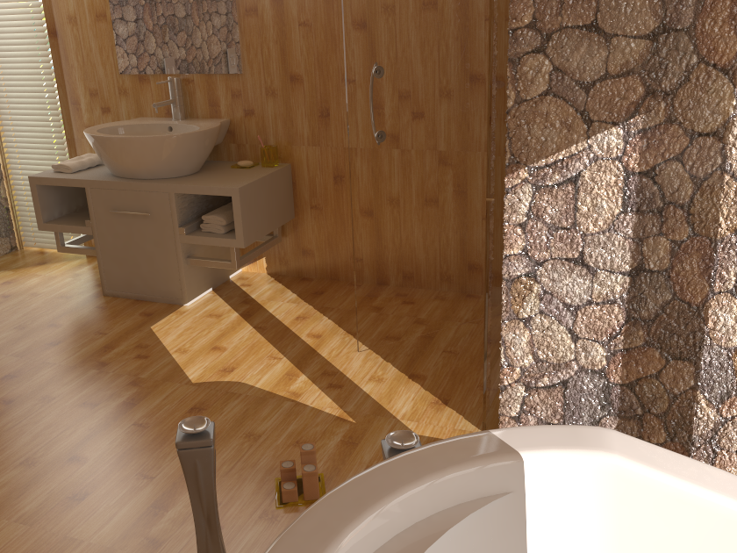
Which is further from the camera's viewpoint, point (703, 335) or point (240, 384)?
point (240, 384)

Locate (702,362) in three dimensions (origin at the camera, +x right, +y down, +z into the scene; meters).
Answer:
(0.88, 0.23, 2.05)

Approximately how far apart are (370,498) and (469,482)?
0.51ft

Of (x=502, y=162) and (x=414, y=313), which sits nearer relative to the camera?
(x=502, y=162)

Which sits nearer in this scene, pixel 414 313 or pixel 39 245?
pixel 414 313

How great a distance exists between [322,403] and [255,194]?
113 centimetres

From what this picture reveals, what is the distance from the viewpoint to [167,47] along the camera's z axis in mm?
3721

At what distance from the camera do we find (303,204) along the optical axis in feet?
12.3

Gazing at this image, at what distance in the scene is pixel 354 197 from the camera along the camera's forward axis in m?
2.78

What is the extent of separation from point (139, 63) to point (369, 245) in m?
1.73

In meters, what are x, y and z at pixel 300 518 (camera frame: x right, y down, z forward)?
(-0.09, 0.31, 0.98)

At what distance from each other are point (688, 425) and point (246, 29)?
253cm

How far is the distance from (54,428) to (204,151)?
4.81ft

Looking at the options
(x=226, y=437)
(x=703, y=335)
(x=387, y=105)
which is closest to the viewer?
(x=703, y=335)

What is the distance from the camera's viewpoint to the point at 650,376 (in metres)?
2.11

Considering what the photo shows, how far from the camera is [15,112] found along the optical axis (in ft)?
13.8

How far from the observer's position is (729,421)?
6.80ft

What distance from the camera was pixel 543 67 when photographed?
1944 mm

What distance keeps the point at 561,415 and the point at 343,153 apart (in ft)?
5.84

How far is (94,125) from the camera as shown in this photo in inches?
145

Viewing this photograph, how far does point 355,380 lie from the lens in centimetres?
282

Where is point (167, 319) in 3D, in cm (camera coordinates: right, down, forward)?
(-89, 19, 342)

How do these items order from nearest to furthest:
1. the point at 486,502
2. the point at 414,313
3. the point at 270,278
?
the point at 486,502 < the point at 414,313 < the point at 270,278
